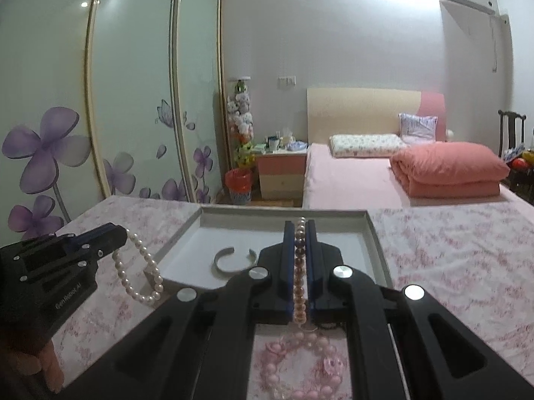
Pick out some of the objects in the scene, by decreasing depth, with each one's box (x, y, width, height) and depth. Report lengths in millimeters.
nightstand: [255, 150, 52, 50], 2102 mm
red trash bin: [225, 168, 27, 37], 2054 mm
white floral pillow: [330, 134, 76, 24], 1819 mm
pink folded quilt: [390, 142, 119, 56], 1043 mm
white rectangular tray: [155, 205, 237, 89], 322 mm

